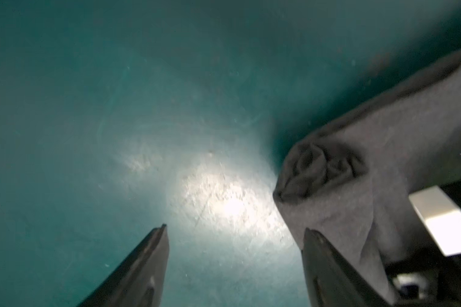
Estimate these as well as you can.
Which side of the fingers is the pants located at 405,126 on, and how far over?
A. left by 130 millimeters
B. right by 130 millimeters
B
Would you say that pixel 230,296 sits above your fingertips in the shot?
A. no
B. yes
A
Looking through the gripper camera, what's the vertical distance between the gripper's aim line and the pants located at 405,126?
up by 18 millimeters
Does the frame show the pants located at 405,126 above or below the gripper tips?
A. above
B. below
A
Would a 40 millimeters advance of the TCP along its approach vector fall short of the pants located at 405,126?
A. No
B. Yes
B
